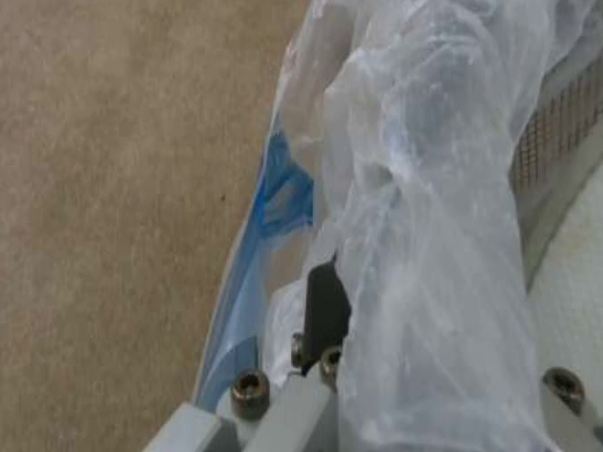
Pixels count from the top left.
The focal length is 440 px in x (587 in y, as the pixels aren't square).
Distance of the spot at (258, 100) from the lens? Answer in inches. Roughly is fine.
24 in
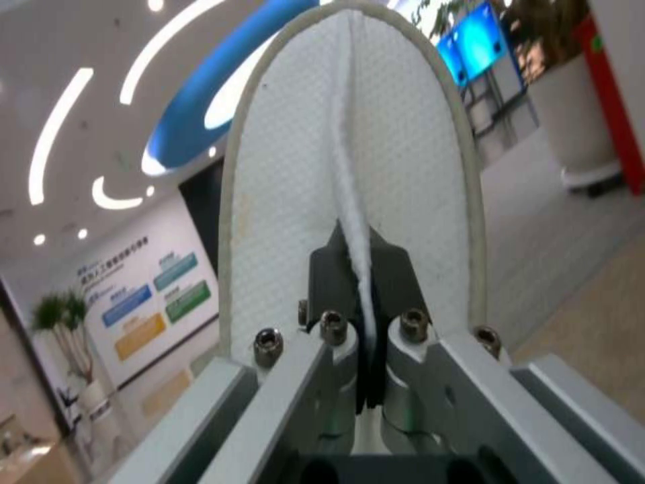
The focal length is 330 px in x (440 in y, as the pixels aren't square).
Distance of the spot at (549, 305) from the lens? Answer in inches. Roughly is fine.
42 in
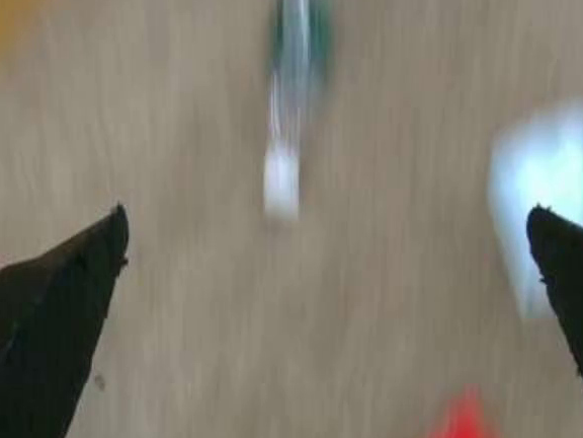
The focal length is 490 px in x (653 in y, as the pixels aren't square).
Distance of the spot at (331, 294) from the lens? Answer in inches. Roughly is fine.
15 in
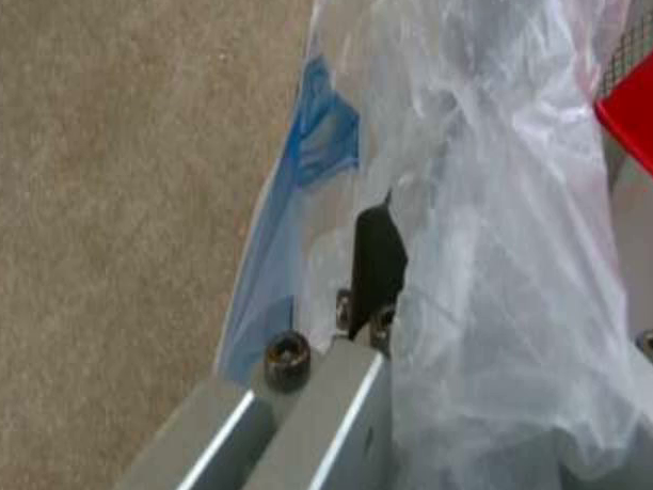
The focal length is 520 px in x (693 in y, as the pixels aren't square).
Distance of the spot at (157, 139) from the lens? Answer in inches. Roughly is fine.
19 in
